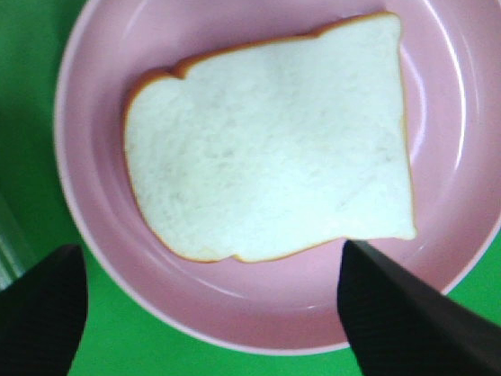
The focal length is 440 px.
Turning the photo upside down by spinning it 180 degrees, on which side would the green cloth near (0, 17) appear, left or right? right
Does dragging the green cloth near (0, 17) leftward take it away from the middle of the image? yes
